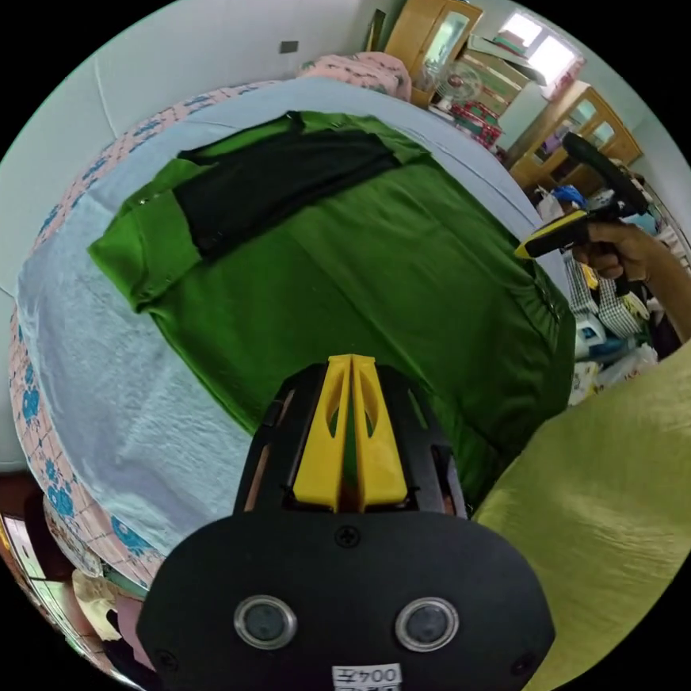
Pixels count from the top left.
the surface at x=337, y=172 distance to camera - 0.298m.
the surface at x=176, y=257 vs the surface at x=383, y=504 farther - The surface at x=176, y=257.
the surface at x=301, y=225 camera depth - 0.269m.
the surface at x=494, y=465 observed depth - 0.249m.
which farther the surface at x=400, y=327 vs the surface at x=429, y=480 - The surface at x=400, y=327.
